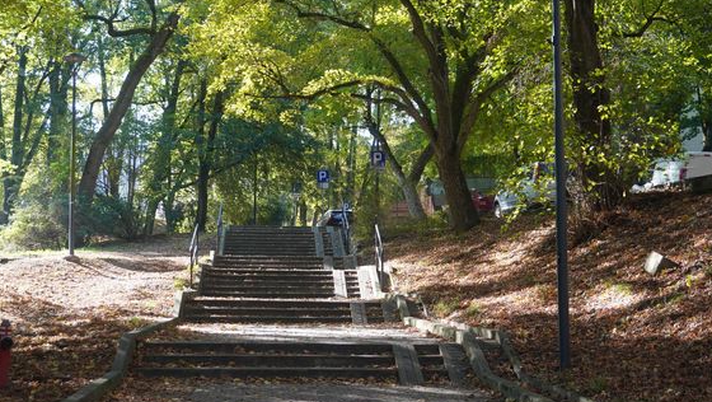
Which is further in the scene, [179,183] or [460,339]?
[179,183]

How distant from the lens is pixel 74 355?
36.7 feet

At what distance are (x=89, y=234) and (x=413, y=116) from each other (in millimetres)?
16033

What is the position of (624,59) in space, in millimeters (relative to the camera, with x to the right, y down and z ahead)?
(5220, -2752, 16442)

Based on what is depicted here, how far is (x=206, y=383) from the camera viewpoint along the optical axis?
11.1 m

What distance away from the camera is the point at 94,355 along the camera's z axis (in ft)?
37.3

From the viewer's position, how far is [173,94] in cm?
4048

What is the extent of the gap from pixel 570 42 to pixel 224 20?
9.38 meters

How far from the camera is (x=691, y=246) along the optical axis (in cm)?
1295

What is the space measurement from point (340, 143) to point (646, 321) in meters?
42.4

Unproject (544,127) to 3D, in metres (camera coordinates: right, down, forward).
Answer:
(3.47, -1.34, 15.53)

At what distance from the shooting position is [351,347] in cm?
1295

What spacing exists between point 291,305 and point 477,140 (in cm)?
1013

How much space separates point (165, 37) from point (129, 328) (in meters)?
20.6

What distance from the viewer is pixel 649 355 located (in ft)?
31.2

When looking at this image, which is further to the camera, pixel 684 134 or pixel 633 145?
pixel 684 134

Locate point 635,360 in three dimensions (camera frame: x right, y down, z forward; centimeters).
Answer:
(313, 179, 947)

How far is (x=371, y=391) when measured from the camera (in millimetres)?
10767

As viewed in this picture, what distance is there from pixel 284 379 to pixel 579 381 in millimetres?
4221

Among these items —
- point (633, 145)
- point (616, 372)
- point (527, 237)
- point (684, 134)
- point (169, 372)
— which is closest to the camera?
point (616, 372)

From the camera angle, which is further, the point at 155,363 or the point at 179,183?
the point at 179,183

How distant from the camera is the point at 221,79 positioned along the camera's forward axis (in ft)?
78.9

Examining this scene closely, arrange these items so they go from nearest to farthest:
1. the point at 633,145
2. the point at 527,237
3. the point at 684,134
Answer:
the point at 633,145
the point at 527,237
the point at 684,134
